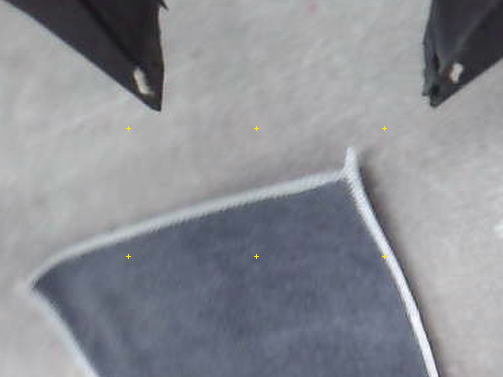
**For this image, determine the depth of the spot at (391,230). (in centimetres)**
~33.7 cm

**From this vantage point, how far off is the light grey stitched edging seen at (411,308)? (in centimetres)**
~35.1 cm

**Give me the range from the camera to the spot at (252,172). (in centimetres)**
~35.1 cm

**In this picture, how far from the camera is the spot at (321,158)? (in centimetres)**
~33.5 cm

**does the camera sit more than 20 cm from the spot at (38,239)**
Yes

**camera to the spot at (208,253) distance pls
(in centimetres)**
~37.9 cm

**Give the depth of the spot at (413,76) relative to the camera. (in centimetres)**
~30.6 cm

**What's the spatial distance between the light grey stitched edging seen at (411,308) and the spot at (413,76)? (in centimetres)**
~13.5 cm

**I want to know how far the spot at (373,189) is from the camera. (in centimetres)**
~33.2 cm

